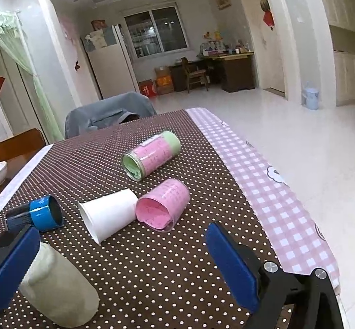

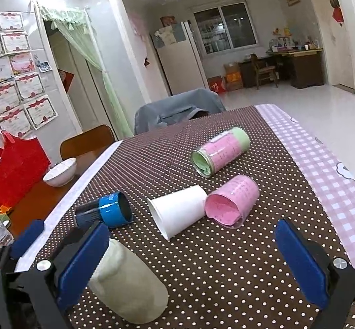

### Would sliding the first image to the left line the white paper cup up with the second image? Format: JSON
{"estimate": "no"}

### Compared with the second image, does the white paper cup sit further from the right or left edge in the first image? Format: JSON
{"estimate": "right"}

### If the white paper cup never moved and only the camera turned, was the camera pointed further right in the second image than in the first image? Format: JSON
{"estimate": "no"}

